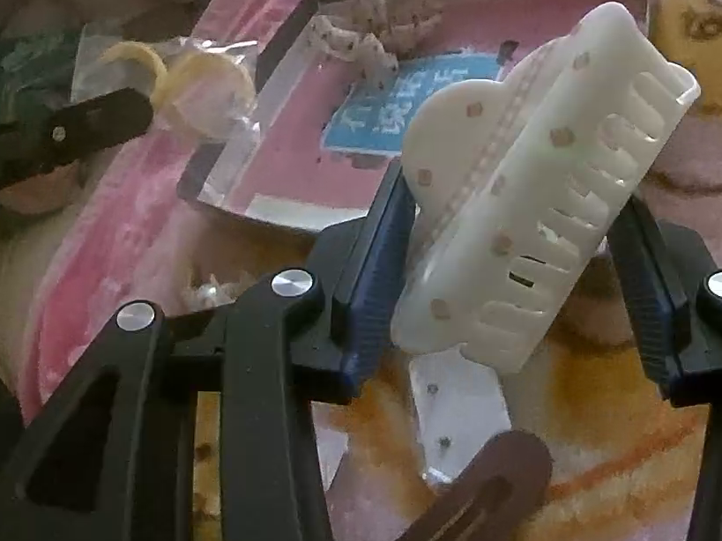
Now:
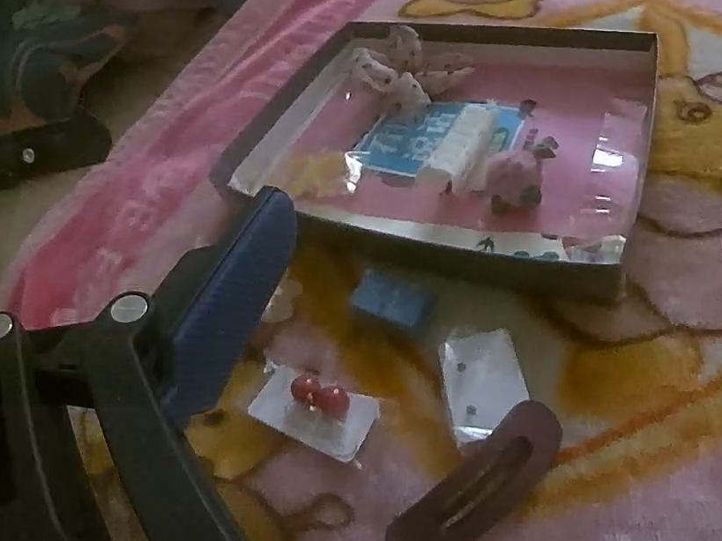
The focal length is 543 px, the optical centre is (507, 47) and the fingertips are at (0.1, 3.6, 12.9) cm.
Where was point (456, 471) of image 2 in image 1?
[429, 512]
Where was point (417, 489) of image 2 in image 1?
[392, 530]
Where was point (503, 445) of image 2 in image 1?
[478, 485]
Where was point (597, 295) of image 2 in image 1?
[590, 283]
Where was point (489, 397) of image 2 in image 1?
[465, 425]
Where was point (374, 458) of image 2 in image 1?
[346, 496]
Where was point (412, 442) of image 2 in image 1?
[385, 476]
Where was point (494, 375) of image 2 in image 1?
[471, 398]
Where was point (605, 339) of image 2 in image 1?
[604, 341]
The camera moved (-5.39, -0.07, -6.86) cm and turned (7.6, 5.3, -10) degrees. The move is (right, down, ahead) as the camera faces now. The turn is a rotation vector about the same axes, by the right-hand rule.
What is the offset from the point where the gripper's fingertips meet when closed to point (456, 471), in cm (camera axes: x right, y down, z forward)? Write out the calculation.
In image 1: (429, 512)
Lens distortion: too large to triangulate
Depth by eye ≈ 18.2 cm
Right of the camera ≈ -2.2 cm
Down from the camera ≈ 18.5 cm
Offset = (right, down, depth) − fingertips = (-2.2, 18.5, 18.2) − (0.1, 3.6, 12.9) = (-2.3, 14.9, 5.3) cm
If I closed now, would that point be between the fingertips? no
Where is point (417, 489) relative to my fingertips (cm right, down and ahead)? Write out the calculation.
In image 1: (392, 530)
Lens distortion: too large to triangulate
Depth by eye ≈ 18.9 cm
Right of the camera ≈ -4.3 cm
Down from the camera ≈ 20.8 cm
Offset = (right, down, depth) − fingertips = (-4.3, 20.8, 18.9) − (0.1, 3.6, 12.9) = (-4.4, 17.2, 6.0) cm
If I closed now, would that point be between the fingertips? no
